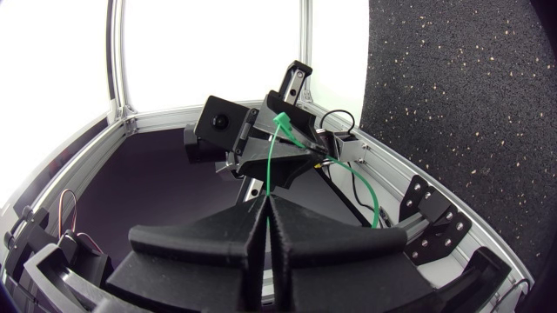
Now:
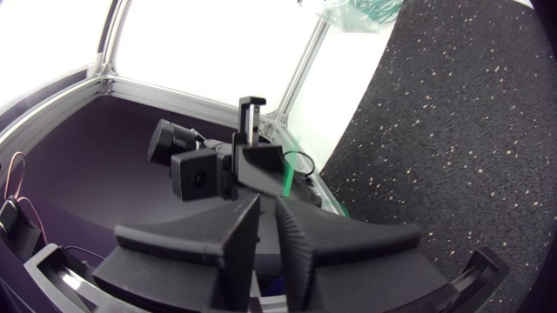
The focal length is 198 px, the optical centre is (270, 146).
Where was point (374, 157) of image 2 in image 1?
[401, 89]
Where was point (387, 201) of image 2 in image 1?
[428, 122]
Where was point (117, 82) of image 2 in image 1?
[140, 118]
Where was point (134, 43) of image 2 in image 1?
[141, 79]
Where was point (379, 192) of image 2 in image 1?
[418, 117]
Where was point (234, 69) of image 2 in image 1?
[244, 67]
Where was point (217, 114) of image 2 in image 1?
hidden
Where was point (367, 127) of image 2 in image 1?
[384, 66]
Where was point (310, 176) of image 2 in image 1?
[351, 131]
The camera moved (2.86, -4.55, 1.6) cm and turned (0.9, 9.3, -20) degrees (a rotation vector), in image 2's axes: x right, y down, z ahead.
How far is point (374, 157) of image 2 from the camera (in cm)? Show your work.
Same point in image 1: (401, 89)
Lens distortion: too large to triangulate
Depth ≈ 35.7 cm
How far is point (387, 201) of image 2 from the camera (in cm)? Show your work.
Same point in image 1: (428, 122)
Lens distortion: too large to triangulate
Depth ≈ 30.4 cm
